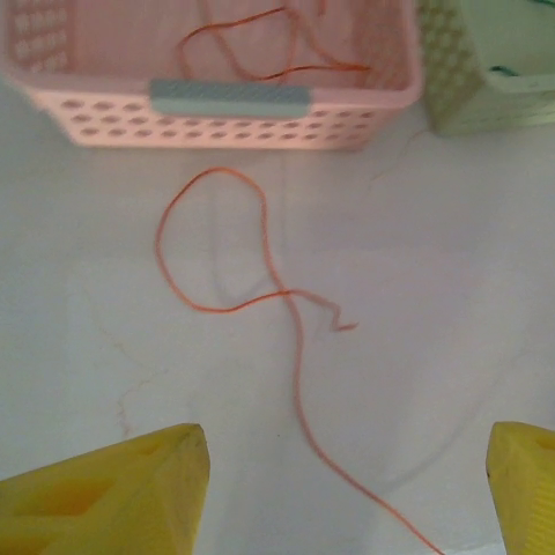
Aiming the tool tip at the pink basket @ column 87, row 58 without moving forward requires 0.17 m to the left and 0.07 m up.
Counting only the direction the gripper points, the pink basket is ahead of the jaw tips by 0.25 m.
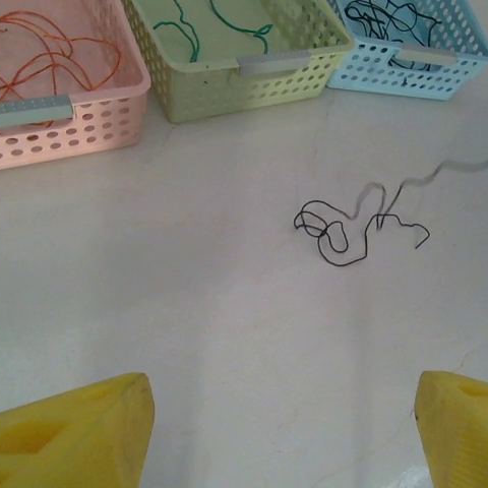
Aiming the tool tip at the green basket @ column 233, row 76 without moving forward requires 0.05 m to the left and 0.05 m up.
Counting only the direction the gripper points, the green basket @ column 233, row 76 is ahead of the jaw tips by 0.34 m.
